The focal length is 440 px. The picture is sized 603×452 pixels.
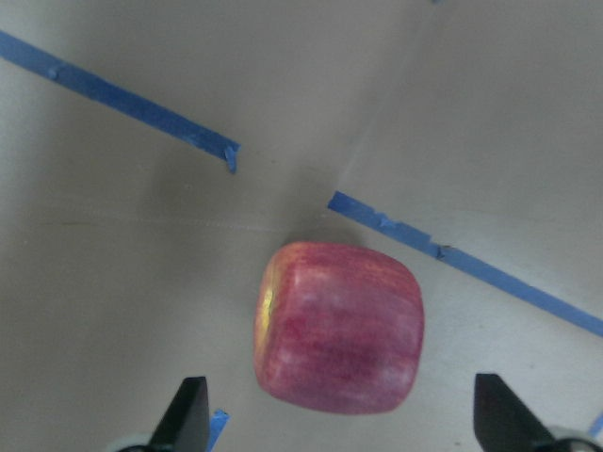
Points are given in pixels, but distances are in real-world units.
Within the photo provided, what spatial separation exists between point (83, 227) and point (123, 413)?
12.1cm

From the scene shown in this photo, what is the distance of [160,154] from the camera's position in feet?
0.72

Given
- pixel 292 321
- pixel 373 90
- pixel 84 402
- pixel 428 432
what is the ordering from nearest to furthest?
pixel 292 321, pixel 373 90, pixel 84 402, pixel 428 432

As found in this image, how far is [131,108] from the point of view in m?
0.21

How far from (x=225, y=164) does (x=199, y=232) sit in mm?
40

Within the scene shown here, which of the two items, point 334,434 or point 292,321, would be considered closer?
point 292,321

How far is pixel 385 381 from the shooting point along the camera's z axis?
197mm

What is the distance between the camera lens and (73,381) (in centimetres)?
25.2

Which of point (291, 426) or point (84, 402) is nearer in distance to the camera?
point (84, 402)

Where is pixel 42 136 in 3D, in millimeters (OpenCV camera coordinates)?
(-125, -43, 207)

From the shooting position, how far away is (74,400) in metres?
0.26

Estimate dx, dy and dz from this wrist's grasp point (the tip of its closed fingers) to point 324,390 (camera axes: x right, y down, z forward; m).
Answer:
(-0.003, 0.016, 0.036)

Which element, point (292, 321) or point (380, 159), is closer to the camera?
point (292, 321)

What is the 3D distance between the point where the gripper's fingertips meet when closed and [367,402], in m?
0.05

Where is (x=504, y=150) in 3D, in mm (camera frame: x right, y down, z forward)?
(112, -42, 246)

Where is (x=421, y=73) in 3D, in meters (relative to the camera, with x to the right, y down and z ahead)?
(0.060, -0.078, 0.225)

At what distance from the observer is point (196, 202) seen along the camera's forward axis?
9.01 inches

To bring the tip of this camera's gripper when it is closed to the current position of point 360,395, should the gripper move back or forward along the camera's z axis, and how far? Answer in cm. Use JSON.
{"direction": "forward", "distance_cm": 3.8}

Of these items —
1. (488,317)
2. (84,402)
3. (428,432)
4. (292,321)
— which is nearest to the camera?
(292,321)

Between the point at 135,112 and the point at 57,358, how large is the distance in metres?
0.15

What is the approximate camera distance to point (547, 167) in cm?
25.4

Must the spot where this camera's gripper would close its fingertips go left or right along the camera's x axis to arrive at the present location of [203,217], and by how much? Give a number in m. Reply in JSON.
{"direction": "left", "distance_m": 0.066}

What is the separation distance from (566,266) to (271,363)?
0.670 ft

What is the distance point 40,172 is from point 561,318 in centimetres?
32.4

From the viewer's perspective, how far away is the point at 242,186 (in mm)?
230

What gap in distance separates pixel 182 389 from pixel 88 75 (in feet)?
0.50

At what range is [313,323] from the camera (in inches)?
7.39
